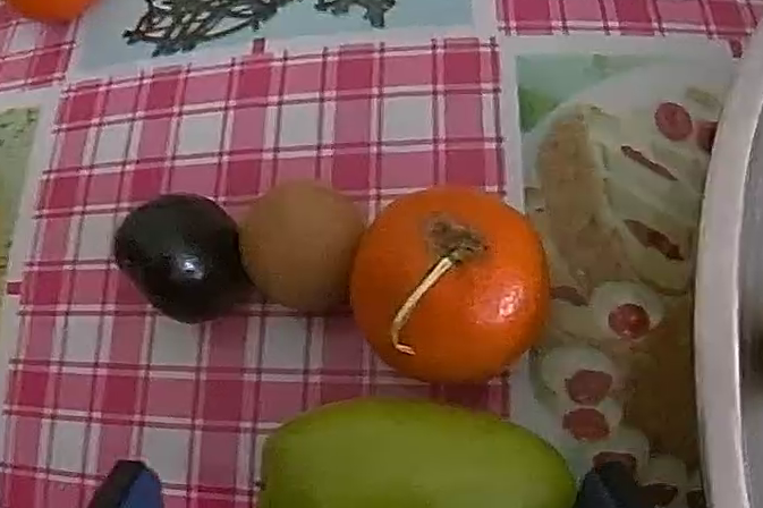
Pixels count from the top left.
Question: Suppose the frame were flipped horizontally; would the orange located at column 446, row 281 then be rightward of the dark stemmed fruit located at column 175, row 245?
Answer: no

Question: With x set to the dark stemmed fruit located at column 175, row 245's center column, would img[:, :x] contain the orange located at column 446, row 281's center?
Answer: no

